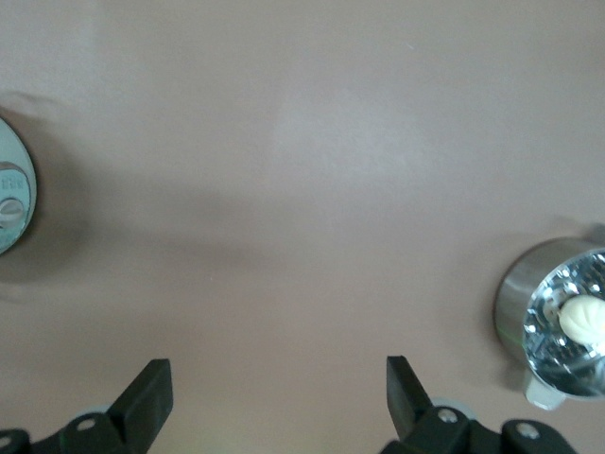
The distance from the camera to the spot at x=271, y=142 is 55.0 centimetres.
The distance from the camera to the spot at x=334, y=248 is 58.2 centimetres.
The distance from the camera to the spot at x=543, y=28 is 53.2 centimetres.
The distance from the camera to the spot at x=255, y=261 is 58.2 centimetres.
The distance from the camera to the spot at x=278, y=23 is 52.1 centimetres.
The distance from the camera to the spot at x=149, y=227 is 56.8 centimetres.
